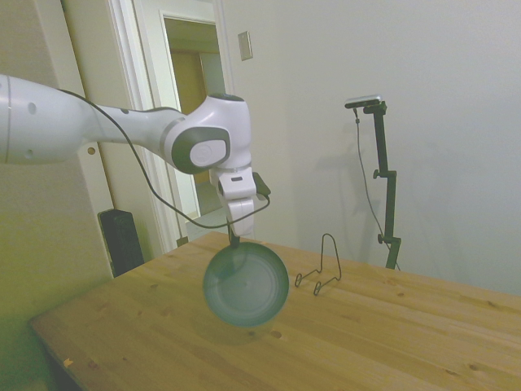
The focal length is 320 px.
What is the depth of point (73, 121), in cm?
41.9
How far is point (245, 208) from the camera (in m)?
0.603
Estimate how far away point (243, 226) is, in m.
0.614
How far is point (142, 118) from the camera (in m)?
0.586
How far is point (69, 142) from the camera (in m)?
0.421
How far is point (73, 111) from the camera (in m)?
0.421
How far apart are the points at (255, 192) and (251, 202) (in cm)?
2.0
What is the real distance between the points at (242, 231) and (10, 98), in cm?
40.3
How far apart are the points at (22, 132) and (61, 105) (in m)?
0.057
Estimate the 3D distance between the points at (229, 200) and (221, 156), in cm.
8.7
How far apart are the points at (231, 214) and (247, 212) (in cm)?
3.2
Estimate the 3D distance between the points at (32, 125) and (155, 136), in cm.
21.1
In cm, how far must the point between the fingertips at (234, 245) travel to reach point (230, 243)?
2.2
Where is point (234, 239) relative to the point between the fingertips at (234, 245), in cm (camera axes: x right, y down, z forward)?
0.2, -1.7, -2.2
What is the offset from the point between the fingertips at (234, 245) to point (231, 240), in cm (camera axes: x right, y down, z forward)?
-0.6, -1.5, -2.3
